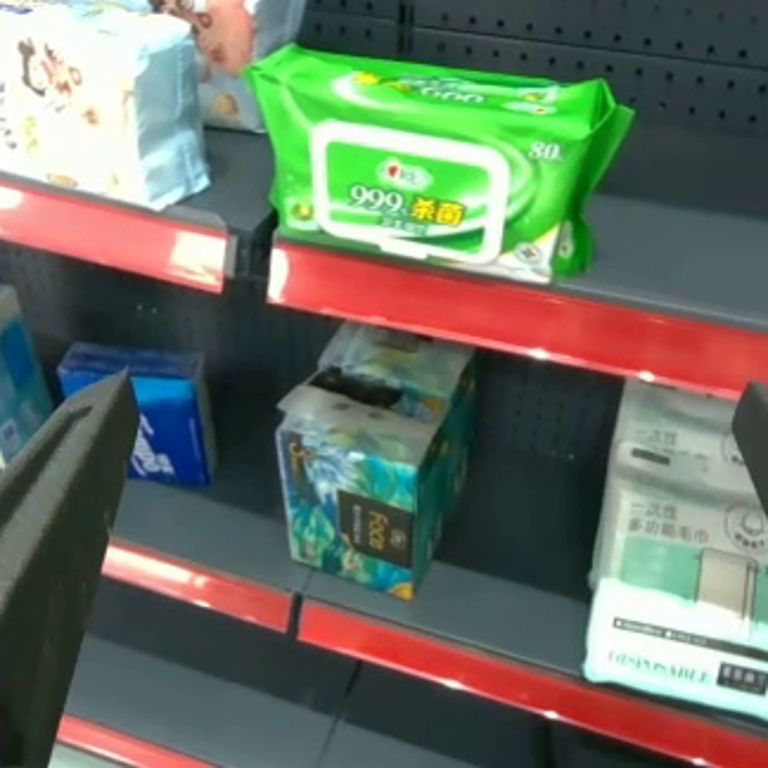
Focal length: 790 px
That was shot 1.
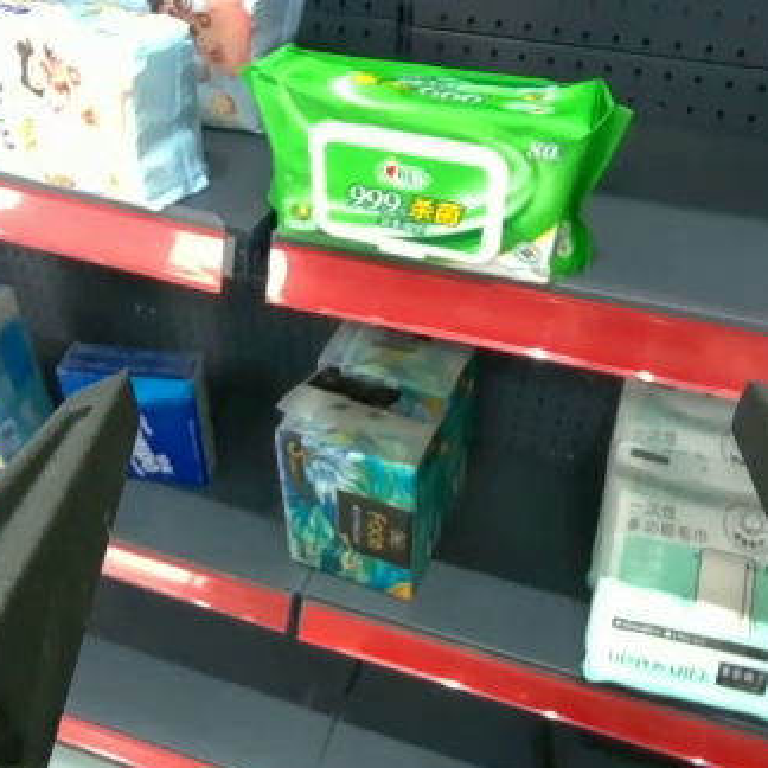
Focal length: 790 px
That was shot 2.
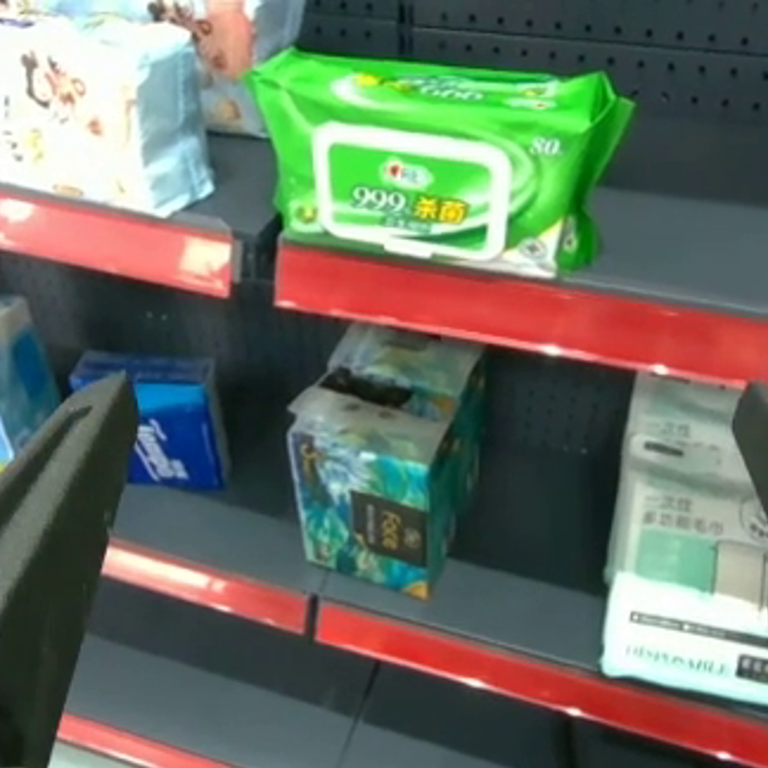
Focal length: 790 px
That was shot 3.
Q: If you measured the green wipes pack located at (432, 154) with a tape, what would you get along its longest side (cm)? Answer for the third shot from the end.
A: 18.7
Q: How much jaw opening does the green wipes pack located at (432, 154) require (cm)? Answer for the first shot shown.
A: 10.9
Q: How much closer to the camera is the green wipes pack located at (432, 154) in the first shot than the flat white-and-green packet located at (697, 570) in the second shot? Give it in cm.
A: 28.4
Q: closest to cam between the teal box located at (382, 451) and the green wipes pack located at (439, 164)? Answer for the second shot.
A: green wipes pack
